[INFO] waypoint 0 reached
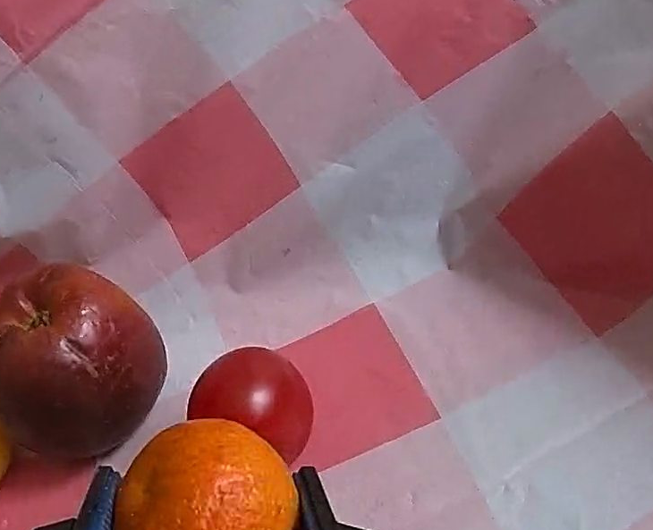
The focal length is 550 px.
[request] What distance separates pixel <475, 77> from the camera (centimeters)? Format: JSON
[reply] {"answer_cm": 19.2}
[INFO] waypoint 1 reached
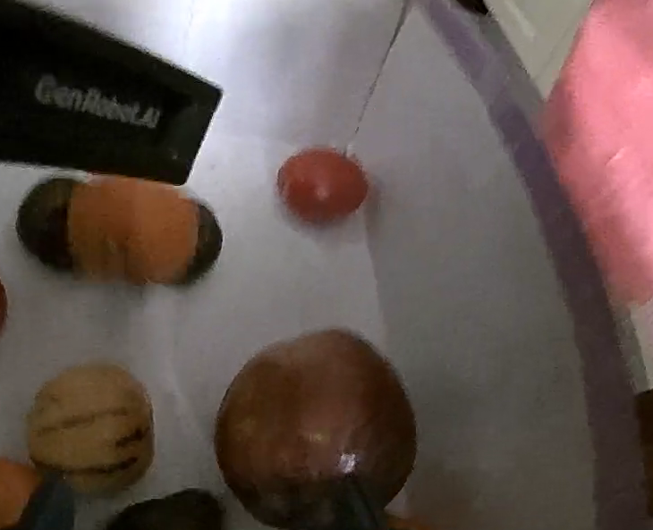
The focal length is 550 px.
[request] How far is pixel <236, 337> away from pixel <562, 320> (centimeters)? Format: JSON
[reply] {"answer_cm": 13.2}
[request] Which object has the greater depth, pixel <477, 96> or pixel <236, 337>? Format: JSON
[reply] {"answer": "pixel <236, 337>"}
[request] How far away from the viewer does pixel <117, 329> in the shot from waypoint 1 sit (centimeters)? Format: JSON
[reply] {"answer_cm": 21.1}
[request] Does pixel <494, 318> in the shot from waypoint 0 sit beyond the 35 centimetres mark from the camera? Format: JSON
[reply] {"answer": false}
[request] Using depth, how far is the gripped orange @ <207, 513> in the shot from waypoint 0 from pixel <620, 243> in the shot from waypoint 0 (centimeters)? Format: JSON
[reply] {"answer_cm": 14.3}
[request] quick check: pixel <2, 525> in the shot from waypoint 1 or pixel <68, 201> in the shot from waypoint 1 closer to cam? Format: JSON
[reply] {"answer": "pixel <2, 525> in the shot from waypoint 1"}
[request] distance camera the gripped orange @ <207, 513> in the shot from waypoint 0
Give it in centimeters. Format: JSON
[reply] {"answer_cm": 9.0}
